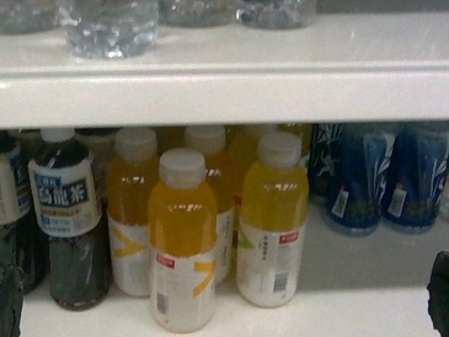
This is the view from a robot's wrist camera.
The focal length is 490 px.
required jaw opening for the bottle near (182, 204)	5.9 centimeters
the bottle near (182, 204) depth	42.4 centimeters
